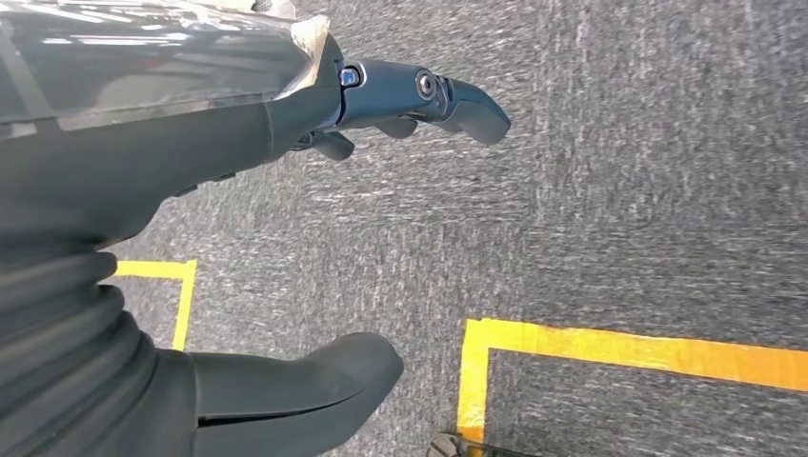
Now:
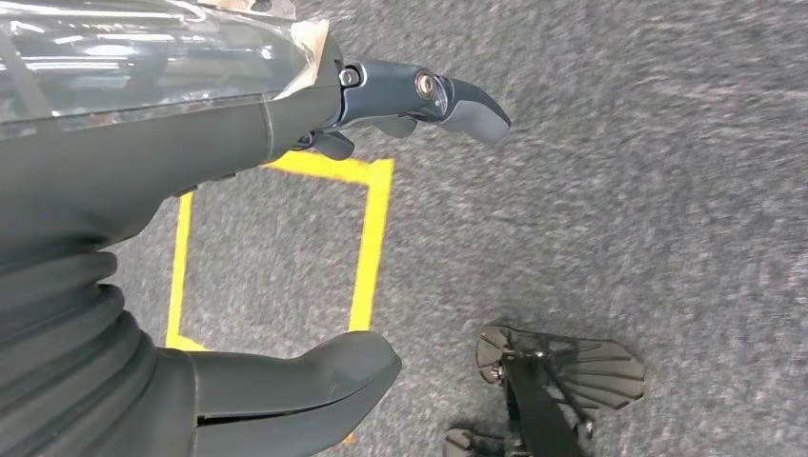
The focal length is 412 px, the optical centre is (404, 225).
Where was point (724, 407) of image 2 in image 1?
out of view
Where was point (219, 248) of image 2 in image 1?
[207, 305]
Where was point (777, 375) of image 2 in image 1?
out of view
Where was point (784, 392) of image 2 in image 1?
out of view
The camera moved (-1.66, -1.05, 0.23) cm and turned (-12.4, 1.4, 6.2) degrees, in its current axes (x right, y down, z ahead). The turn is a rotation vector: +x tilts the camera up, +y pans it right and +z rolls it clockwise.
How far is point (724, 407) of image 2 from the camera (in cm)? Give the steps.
In image 1: out of view, so can't triangulate
Depth by eye ≈ 23.6 cm
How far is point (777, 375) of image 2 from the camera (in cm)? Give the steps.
In image 1: out of view, so can't triangulate
Depth by eye ≈ 22.5 cm
